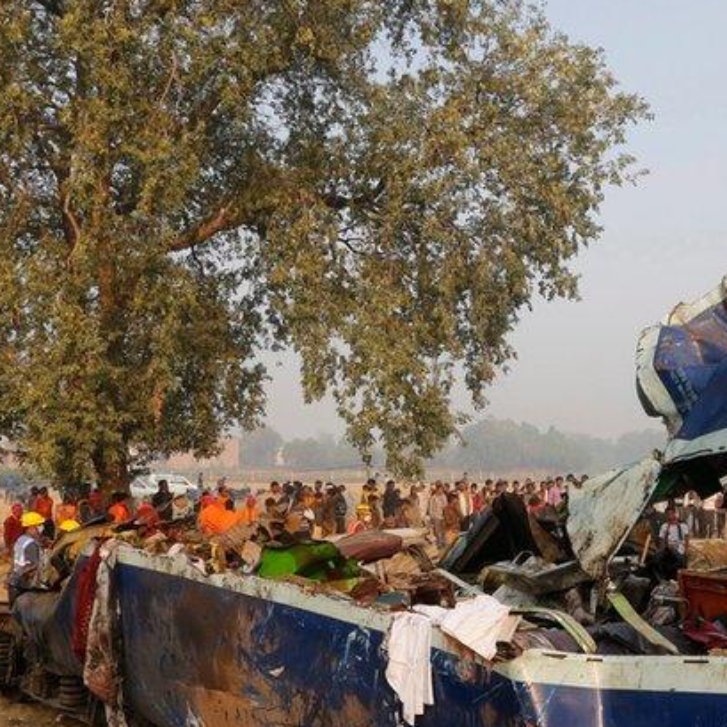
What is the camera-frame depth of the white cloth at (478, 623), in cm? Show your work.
Edge pixels: (454, 605), (510, 641)
Physical size across the line of sight ≈ 21.6 cm
Size in the image = √((510 - 454)² + (641 - 605)²) = 67 px
Focal length ≈ 950 px
Depth = focal length × physical size / size in the image = 950 × 21.6 / 67 = 306.3 cm
